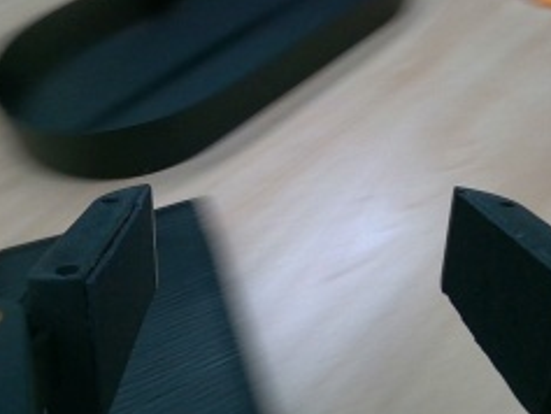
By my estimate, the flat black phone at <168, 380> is 157 mm from the camera.
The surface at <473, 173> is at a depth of 226 mm.
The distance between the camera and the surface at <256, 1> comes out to 351 mm.
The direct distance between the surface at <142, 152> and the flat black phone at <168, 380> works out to 115 mm.
